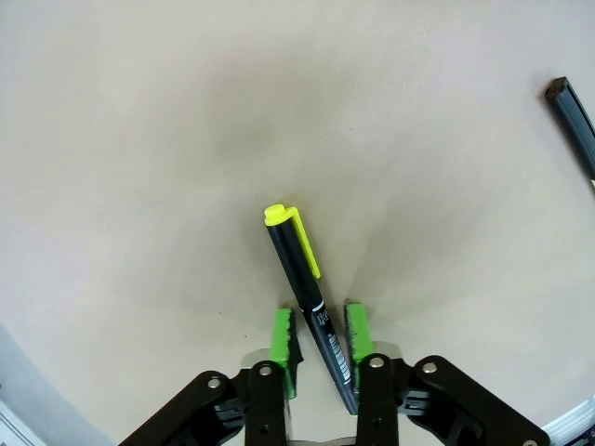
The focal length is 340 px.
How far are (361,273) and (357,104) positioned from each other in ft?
0.238

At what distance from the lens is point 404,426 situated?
190 millimetres

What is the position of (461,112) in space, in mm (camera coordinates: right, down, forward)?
(66, -45, 117)

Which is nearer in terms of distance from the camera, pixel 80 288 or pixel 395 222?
pixel 395 222

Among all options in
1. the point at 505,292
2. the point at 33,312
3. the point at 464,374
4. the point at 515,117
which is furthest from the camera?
the point at 33,312

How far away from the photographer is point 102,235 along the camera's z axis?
15.0 cm

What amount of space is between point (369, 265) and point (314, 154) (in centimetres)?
5.4

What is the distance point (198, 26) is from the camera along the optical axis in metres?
0.112

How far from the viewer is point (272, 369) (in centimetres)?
10.3

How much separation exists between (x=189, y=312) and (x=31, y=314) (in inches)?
5.33

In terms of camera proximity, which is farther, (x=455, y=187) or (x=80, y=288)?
(x=80, y=288)

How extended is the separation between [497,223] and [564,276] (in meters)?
0.063

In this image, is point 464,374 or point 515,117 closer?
point 464,374

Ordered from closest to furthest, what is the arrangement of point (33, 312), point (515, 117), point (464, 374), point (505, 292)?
point (464, 374), point (515, 117), point (505, 292), point (33, 312)

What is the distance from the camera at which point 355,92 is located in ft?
0.389

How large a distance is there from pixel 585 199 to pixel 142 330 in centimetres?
24.8

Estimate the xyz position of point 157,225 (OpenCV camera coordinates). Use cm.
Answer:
(-6.3, 0.0, 14.6)

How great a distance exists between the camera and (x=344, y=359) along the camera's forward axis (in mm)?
159

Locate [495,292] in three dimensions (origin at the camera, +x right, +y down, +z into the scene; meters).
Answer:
(0.101, 0.033, 0.147)

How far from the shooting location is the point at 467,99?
0.378ft

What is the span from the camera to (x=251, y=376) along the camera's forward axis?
10.0 centimetres

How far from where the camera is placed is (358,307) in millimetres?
145

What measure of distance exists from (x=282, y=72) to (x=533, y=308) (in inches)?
6.82
